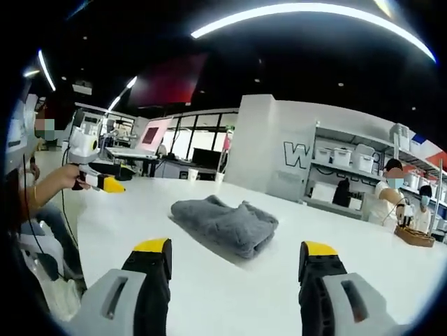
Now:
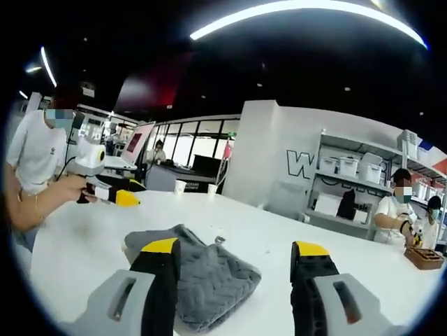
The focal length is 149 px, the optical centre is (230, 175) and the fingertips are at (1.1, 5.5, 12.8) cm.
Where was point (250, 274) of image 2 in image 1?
[271, 219]
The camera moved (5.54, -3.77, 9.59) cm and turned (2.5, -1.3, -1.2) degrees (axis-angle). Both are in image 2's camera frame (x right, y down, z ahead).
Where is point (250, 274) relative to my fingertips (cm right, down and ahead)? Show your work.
Same point in image 1: (271, 219)
Lens distortion: too large to triangulate
Estimated depth ~ 20.6 cm
Right of the camera ~ 3.4 cm
Down from the camera ~ 16.4 cm
From the fingertips = (right, down, depth) - fingertips = (3.4, 16.4, 20.6) - (1.1, 5.5, 12.8) = (2.3, 10.9, 7.8) cm
Between the fingers? no
